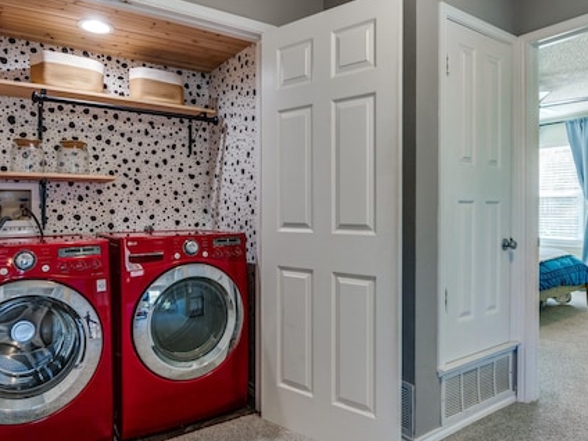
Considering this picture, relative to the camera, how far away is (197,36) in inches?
92.9

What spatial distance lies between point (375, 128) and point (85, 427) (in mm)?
1907

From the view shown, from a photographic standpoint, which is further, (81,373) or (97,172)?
(97,172)

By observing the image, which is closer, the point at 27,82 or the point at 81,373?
the point at 81,373

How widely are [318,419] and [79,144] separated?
2025mm

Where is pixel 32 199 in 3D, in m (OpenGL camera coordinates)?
(-1.53, 0.13, -2.42)

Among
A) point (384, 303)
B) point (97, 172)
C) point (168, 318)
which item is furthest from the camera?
point (97, 172)

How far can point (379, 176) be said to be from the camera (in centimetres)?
184

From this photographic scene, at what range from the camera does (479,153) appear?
235cm

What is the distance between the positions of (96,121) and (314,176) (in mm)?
1512

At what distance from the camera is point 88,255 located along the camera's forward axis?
76.3 inches

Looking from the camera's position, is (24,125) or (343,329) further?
(24,125)

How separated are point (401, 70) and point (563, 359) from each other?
2.80 metres

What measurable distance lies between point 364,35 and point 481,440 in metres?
2.05

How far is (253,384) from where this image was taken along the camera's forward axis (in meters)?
2.54

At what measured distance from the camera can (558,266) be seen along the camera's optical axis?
15.2 ft

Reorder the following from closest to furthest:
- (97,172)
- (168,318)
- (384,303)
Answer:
(384,303), (168,318), (97,172)

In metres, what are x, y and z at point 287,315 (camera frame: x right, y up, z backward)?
(-0.03, -0.50, -2.21)

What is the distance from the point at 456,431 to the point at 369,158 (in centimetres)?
151

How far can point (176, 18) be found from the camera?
6.79 feet

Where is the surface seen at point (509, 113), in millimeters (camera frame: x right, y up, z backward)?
(1288, 645, -2522)

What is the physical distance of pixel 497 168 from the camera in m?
2.46

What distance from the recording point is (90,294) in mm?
1935
